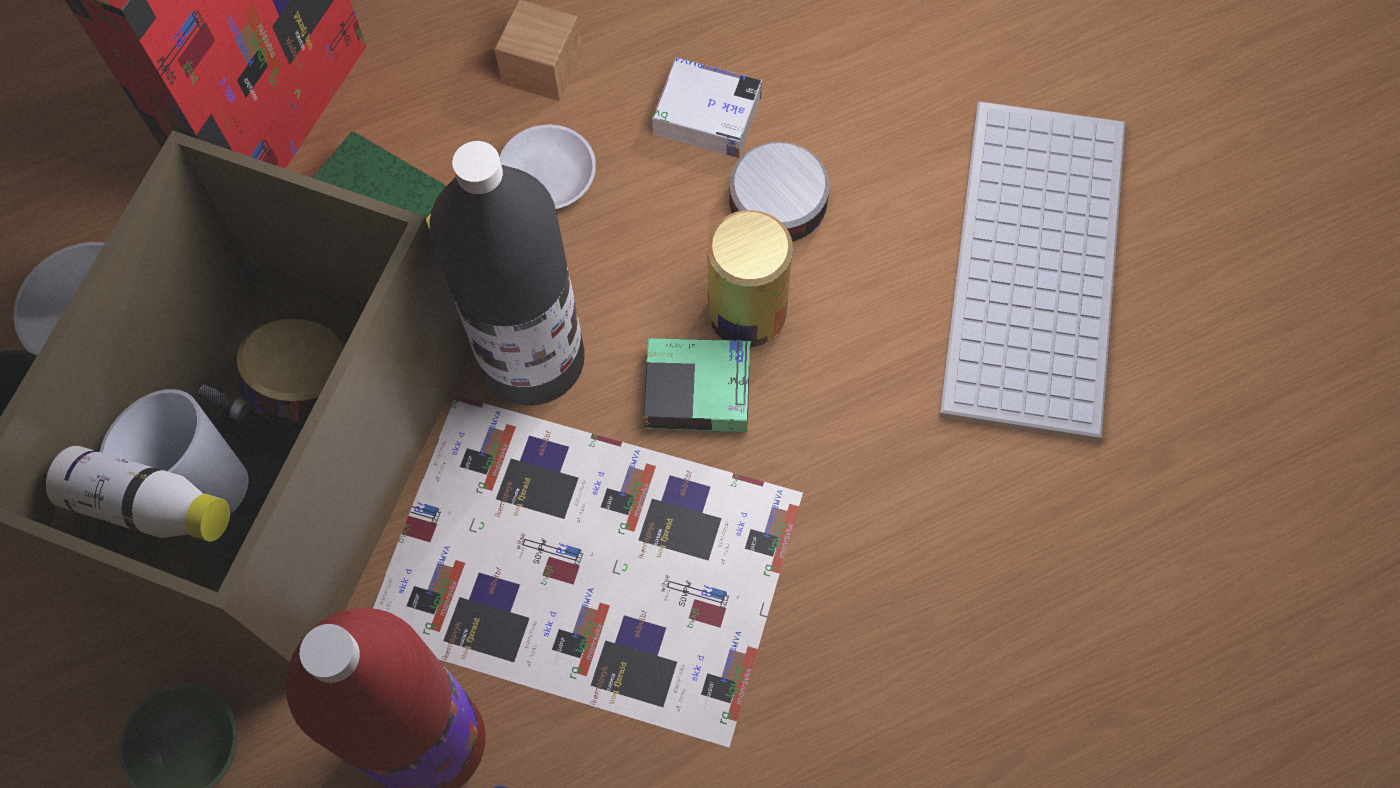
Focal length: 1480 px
Give the depth of the box @ (697, 385) relative to the camera. I need it in cm. Answer in a sentence.
Answer:
Along the camera's viewing axis, the box @ (697, 385) is 119.4 centimetres out.
distance from the can @ (748, 276) to the point at (993, 457) (cm)? Answer in a sentence.
Answer:
From the can @ (748, 276) to the point at (993, 457) it is 25.5 centimetres.
Do you think the point at (800, 563) or the point at (13, 410) is closer to the camera? Answer in a sentence.
Answer:
Looking at the point at (800, 563) and the point at (13, 410), what sits nearer the lens is the point at (13, 410).
The point at (186, 235) vs the point at (561, 200): is the first one nearer the camera? (Y/N)
Answer:
Y
If I drew a straight line from the point at (527, 501) to the point at (13, 410), how long would it be (cm)? Answer in a sentence.
Answer:
As the crow flies, the point at (527, 501) to the point at (13, 410) is 38.5 centimetres.
what is distance between the point at (561, 200) and the box @ (697, 385)
I need it in cm. Answer in a sentence.
Answer:
Between the point at (561, 200) and the box @ (697, 385), the distance is 21.8 centimetres.
What distance is there between the point at (800, 563) and the point at (664, 401) (cm)? Reply in plain English.
Answer:
Straight-line distance, the point at (800, 563) to the point at (664, 401): 16.9 centimetres.
